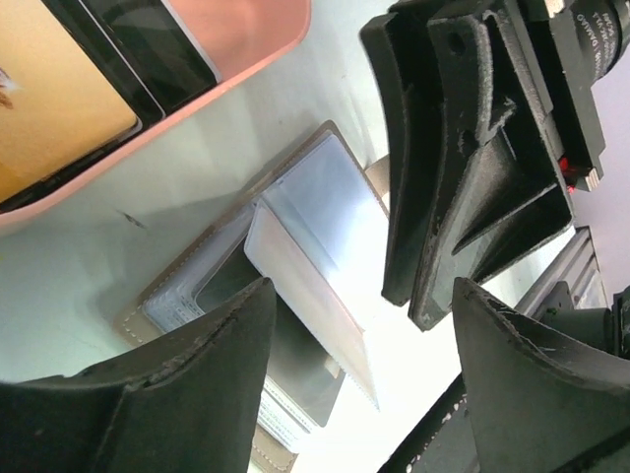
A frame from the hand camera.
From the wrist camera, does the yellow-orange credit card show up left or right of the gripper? Left
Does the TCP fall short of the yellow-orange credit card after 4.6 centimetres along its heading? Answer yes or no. No
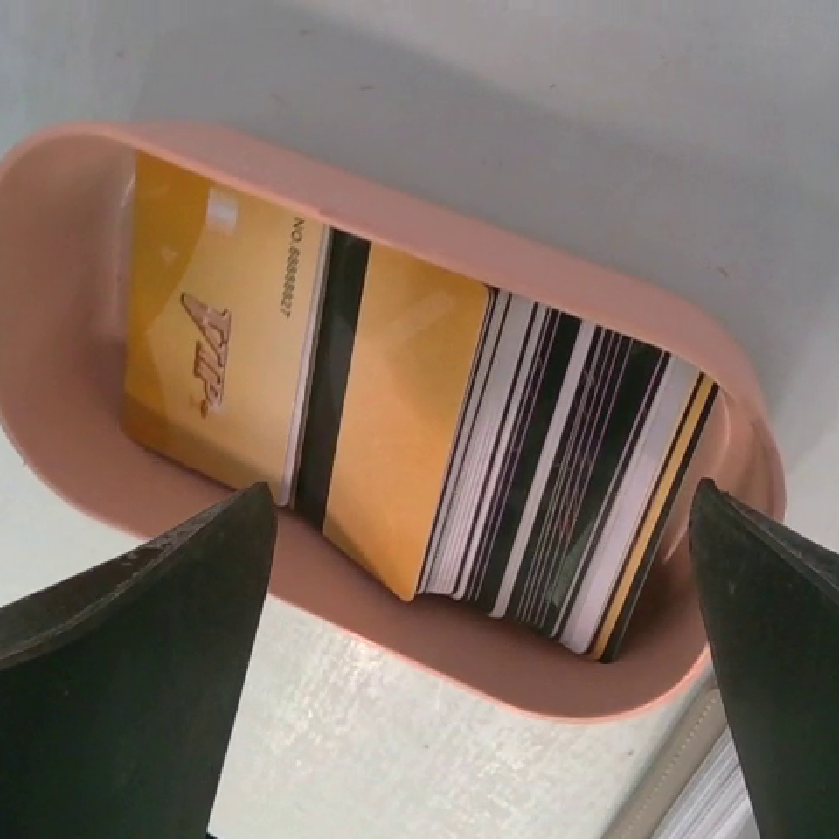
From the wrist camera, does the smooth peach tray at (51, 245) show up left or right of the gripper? Left
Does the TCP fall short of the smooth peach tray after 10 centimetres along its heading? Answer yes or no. No
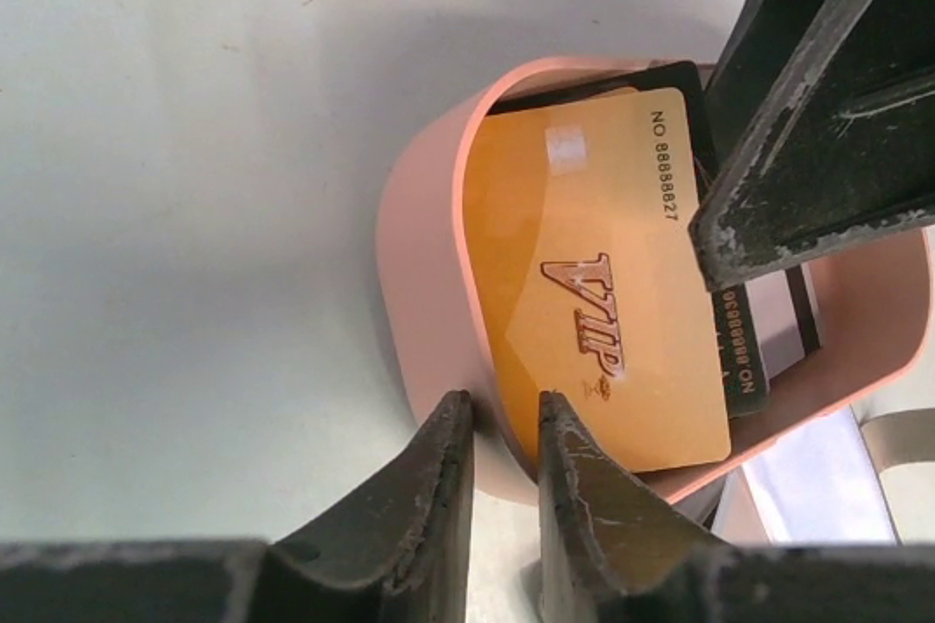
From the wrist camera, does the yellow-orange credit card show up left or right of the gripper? Right
